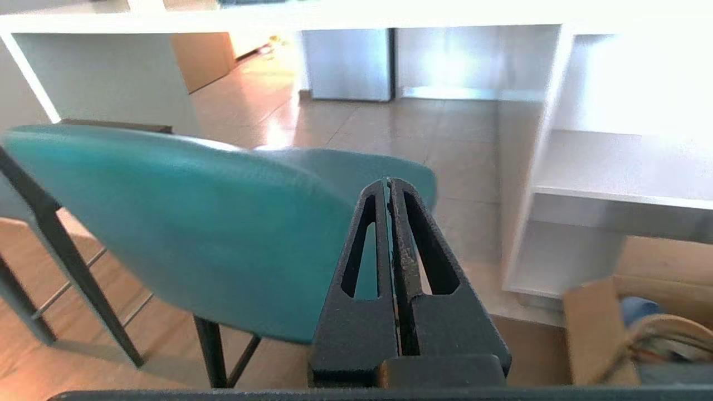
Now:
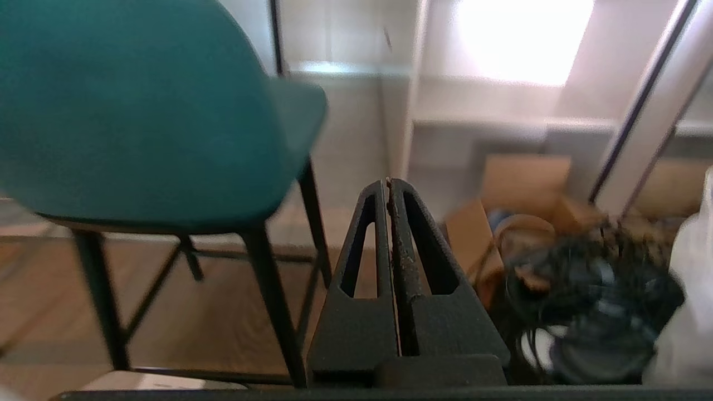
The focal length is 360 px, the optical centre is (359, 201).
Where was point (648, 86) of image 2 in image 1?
out of view
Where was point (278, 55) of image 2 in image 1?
[393, 80]
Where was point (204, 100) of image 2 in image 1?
[299, 266]
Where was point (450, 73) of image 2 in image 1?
[589, 128]
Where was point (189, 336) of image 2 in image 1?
[283, 379]
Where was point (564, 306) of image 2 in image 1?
out of view
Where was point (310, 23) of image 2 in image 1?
[428, 48]
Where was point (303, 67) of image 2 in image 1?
[417, 92]
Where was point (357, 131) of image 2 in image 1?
[468, 167]
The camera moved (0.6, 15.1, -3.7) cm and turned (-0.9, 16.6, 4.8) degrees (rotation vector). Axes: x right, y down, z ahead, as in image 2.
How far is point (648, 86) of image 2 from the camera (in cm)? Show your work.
Same point in image 1: out of view, so can't triangulate
Estimated depth ≈ 85.8 cm
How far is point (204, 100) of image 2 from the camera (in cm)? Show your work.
Same point in image 1: (299, 266)
Lens distortion: small
With the camera's turn undone = (299, 266) rotated by (0.9, -16.6, -4.8) degrees = (190, 276)
Parallax in y = 276 − 100 = 176 px
Pixels from centre = 276 − 201 = 75 px
Depth = (focal length × move down − pixels from centre × move ahead) / parallax = (360 × 15.1 − 75 × (-3.7)) / 176 = (5436 − (-277.5)) / 176 = 5713.5 / 176 = 32.5 cm
